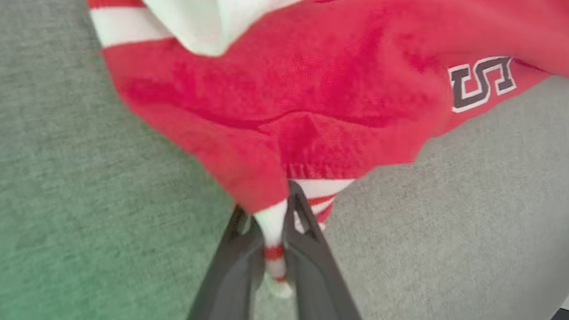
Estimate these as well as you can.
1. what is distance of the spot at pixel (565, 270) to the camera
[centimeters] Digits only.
27.4
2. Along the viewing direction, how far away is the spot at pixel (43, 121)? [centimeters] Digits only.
10.3
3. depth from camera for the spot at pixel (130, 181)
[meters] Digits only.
0.114
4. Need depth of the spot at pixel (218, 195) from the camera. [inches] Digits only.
5.0
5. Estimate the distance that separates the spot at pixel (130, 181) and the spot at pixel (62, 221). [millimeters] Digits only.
24
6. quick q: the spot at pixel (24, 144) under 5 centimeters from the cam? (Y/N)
N.
